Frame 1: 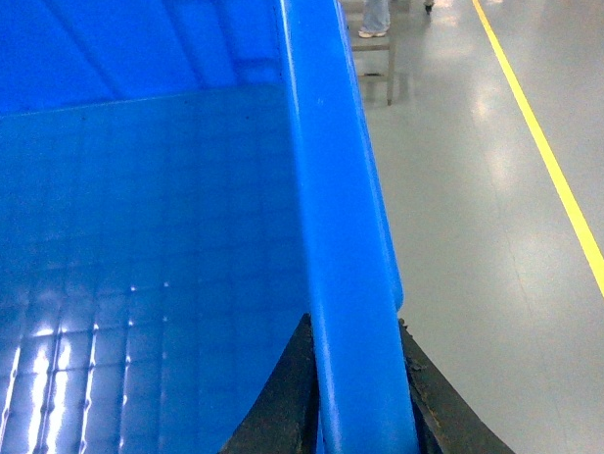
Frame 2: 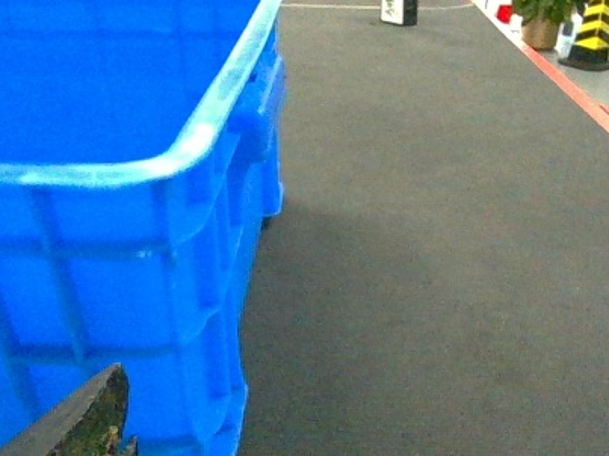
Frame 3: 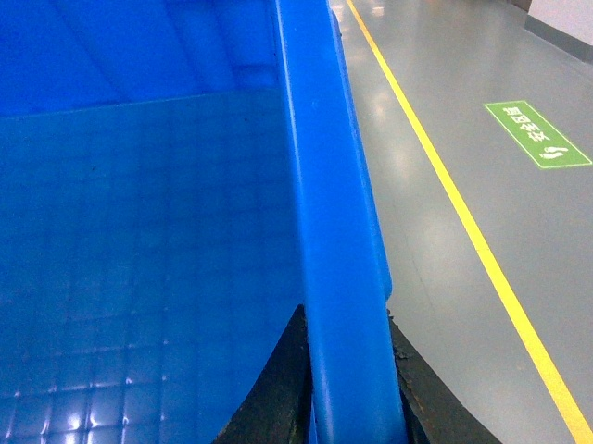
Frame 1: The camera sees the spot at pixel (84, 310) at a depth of 24.1 cm.
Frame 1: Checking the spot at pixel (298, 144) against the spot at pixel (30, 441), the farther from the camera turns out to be the spot at pixel (30, 441).
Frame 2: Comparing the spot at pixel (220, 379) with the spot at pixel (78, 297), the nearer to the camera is the spot at pixel (78, 297).
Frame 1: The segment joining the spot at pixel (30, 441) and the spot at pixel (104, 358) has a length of 5.4 cm.
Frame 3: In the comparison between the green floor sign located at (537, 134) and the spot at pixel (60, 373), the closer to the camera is the spot at pixel (60, 373).
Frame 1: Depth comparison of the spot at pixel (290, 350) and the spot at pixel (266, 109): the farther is the spot at pixel (266, 109).
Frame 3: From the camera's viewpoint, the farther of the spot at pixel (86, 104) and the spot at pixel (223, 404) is the spot at pixel (86, 104).
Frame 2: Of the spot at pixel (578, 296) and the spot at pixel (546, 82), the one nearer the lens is the spot at pixel (578, 296).
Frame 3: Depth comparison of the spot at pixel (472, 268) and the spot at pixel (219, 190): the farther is the spot at pixel (472, 268).
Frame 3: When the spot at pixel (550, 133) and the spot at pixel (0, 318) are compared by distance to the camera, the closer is the spot at pixel (0, 318).
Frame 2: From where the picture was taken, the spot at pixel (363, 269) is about 44.1 cm away.
